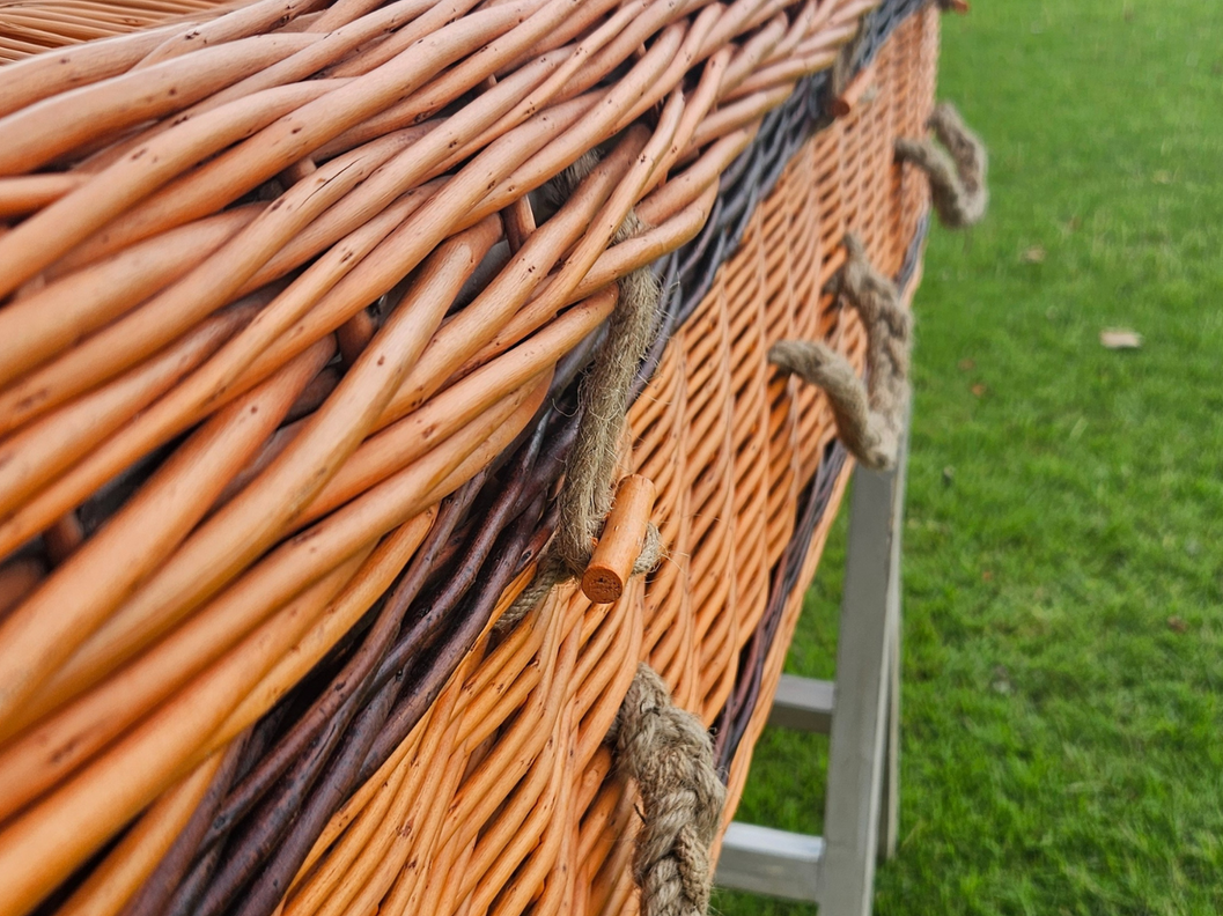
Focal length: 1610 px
farther target (the jute rope loop seen at (883, 355), the point at (405, 155)) - the jute rope loop seen at (883, 355)
the point at (24, 420) camera depth - 40.7cm
the point at (8, 617) camera range - 40.4cm
the point at (611, 368) depth from viewpoint - 55.3cm
